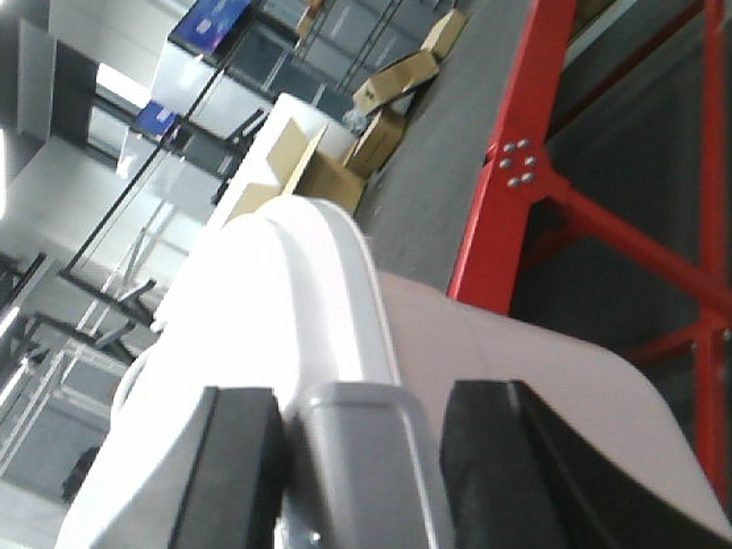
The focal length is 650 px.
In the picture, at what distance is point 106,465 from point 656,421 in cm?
28.2

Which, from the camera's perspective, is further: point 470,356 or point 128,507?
point 470,356

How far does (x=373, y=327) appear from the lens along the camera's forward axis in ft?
0.561

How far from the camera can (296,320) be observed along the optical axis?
0.168m

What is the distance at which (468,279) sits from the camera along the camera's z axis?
898 millimetres

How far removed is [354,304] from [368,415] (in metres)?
0.066

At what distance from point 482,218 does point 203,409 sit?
95.8 centimetres

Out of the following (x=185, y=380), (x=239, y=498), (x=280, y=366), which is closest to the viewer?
(x=239, y=498)

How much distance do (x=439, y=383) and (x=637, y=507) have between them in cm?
17.2

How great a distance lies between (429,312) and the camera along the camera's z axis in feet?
0.931

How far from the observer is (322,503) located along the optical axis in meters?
0.099

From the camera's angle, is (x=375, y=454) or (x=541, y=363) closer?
(x=375, y=454)

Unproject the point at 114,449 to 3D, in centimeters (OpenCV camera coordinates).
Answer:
(-11.5, 8.0, 30.2)

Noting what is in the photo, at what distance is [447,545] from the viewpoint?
0.319 ft

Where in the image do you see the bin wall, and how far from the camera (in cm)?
[516,353], 32.4 cm

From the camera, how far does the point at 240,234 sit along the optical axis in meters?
0.241

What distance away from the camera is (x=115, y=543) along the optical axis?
7.7 cm

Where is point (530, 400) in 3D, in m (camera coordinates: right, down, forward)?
(0.026, 0.020, 0.103)
